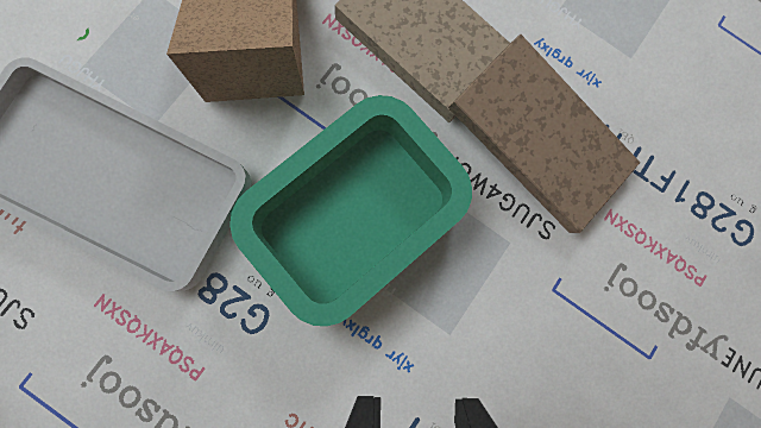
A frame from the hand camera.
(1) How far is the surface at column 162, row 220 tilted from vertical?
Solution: 90 degrees.
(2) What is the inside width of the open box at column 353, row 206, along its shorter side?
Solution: 4.4 centimetres.
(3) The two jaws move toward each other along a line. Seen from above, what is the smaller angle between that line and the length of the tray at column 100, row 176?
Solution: 25 degrees.
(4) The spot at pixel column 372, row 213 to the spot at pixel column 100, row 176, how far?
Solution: 11.3 centimetres.
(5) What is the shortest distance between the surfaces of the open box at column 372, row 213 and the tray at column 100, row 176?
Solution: 0.5 centimetres.
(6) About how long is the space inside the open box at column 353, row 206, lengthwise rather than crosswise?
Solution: 6.8 centimetres.
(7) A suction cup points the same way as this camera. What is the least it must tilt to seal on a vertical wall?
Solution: 81 degrees.
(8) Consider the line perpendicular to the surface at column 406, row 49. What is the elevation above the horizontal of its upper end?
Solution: 90 degrees.
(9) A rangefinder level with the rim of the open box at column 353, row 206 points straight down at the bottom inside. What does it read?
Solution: 1.8 centimetres.
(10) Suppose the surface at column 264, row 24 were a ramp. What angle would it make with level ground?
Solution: 30 degrees.
